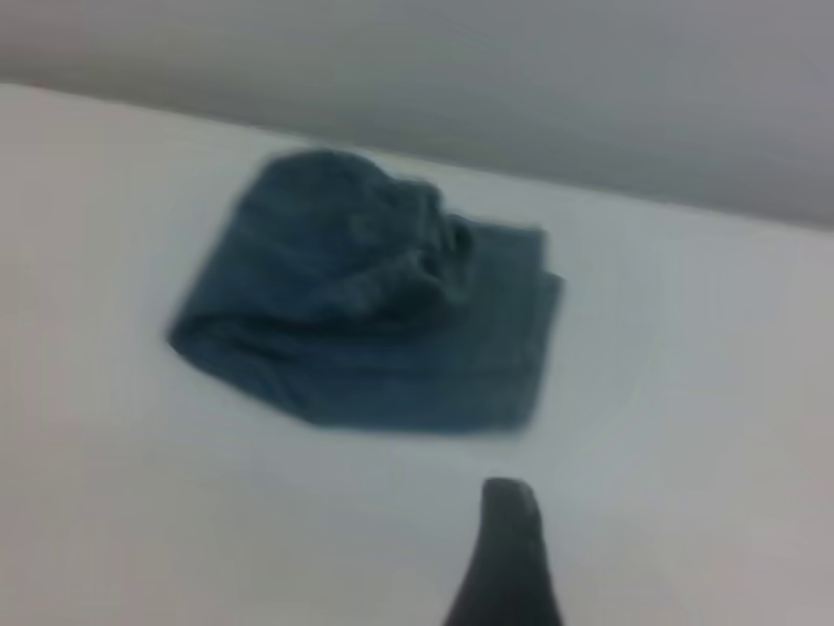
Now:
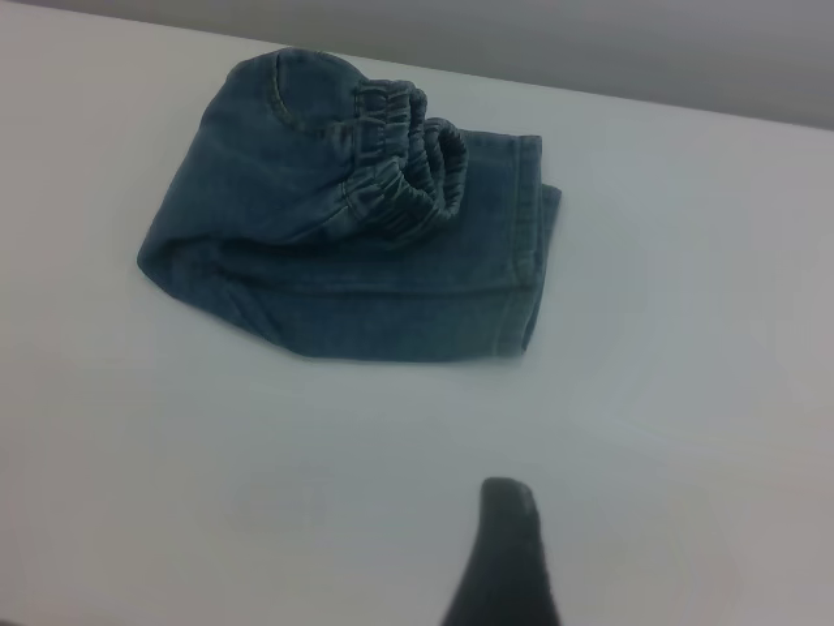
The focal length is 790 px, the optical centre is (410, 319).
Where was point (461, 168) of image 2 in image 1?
[473, 258]
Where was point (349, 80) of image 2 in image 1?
[373, 179]
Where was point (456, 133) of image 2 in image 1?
[470, 227]
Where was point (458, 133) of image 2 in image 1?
[471, 227]
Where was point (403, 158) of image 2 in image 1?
[418, 249]
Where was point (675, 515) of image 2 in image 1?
[668, 592]
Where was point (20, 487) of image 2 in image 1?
[48, 545]
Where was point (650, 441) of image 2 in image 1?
[645, 519]
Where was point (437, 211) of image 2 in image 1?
[447, 297]
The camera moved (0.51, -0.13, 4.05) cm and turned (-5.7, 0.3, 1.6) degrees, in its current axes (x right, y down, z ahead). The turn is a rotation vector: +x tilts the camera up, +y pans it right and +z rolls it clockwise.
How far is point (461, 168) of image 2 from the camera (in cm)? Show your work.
In image 1: (473, 258)
Lens distortion: small
With the camera's turn undone = (473, 258) rotated by (5.7, -0.3, -1.6) degrees = (467, 176)
Parallax in y = 176 − 168 = 8 px, too small to triangulate
Estimated depth ≈ 63.0 cm
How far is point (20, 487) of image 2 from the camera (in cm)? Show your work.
In image 1: (48, 545)
Lens distortion: small
With the camera's turn undone = (48, 545) rotated by (5.7, -0.3, -1.6) degrees = (57, 472)
Parallax in x = 57 − 20 = 37 px
Pixels from centre = 57 − 410 = -353 px
Depth = (focal length × move right − pixels from centre × move ahead) / parallax = (790 × 0.51 − (-353) × 4.05) / 37 = (402.9 − (-1429.65)) / 37 = 1832.55 / 37 = 49.5 cm
